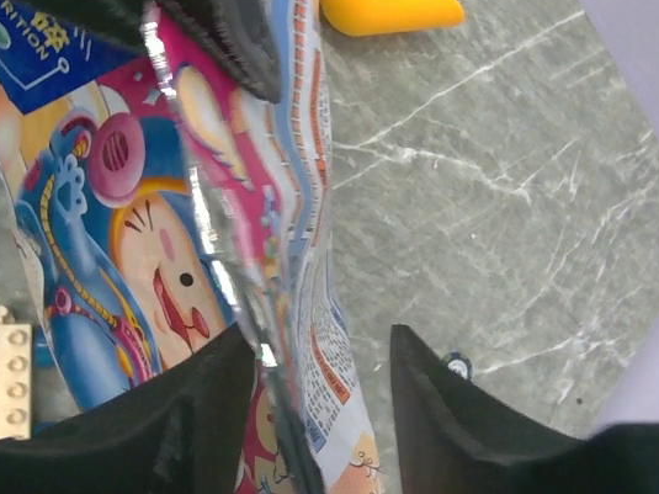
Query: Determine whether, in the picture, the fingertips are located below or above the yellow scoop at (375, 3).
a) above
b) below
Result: b
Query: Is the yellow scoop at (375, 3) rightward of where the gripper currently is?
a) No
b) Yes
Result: b
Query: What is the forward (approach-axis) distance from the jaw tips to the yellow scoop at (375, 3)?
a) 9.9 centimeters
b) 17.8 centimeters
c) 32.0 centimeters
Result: c
